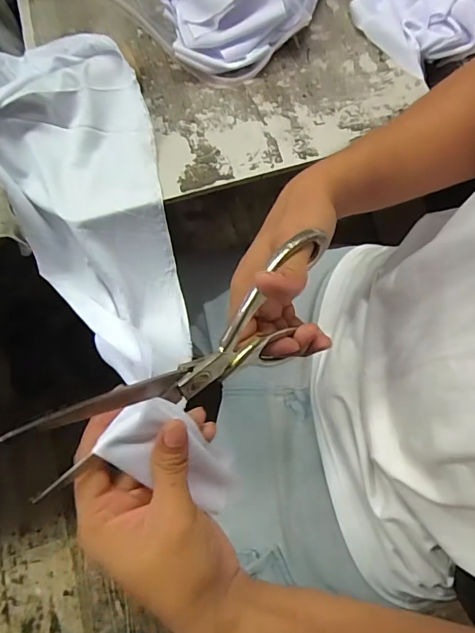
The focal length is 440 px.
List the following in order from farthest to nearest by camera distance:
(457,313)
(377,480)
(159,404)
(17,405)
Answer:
(17,405) → (377,480) → (457,313) → (159,404)

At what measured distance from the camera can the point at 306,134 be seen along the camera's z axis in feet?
1.438

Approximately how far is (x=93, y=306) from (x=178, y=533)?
27.6 cm

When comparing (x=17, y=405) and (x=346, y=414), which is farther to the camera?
(x=17, y=405)

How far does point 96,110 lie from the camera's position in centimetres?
43.6

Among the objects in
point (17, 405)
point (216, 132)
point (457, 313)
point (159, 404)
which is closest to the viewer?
point (159, 404)

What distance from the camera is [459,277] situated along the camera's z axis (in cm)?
29.8

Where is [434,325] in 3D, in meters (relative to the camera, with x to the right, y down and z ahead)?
(0.151, 0.006, 0.327)

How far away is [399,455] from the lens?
0.370 metres

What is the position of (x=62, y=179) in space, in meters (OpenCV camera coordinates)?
(-0.172, -0.136, 0.436)

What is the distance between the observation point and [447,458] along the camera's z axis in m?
0.309

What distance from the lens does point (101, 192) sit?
1.389 feet

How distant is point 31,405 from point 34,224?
87.7 cm

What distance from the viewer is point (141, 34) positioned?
484mm

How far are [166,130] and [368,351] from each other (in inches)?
11.98

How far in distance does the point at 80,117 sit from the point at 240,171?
17.0 cm

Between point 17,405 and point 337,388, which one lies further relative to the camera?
point 17,405

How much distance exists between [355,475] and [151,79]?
0.463 meters

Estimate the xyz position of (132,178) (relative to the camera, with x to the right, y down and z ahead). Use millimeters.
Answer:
(-101, -136, 426)

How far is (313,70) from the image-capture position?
465 mm

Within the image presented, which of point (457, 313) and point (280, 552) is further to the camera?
point (280, 552)

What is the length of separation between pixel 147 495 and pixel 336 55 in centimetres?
47.8

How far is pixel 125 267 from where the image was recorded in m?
0.455
